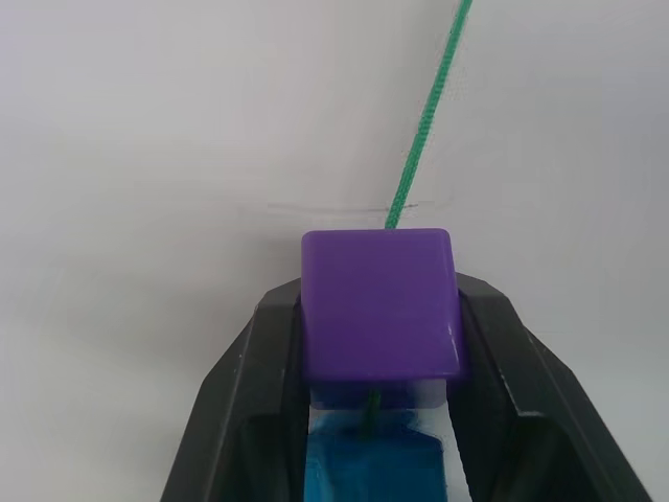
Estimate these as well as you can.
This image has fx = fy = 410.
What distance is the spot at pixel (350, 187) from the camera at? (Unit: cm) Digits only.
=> 10.3
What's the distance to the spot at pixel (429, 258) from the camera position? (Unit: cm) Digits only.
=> 7.6
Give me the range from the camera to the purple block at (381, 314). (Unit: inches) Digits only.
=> 2.8
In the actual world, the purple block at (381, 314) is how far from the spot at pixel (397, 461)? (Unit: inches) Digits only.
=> 1.3
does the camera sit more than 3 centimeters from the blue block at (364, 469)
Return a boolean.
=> true
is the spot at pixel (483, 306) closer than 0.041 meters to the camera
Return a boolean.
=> false
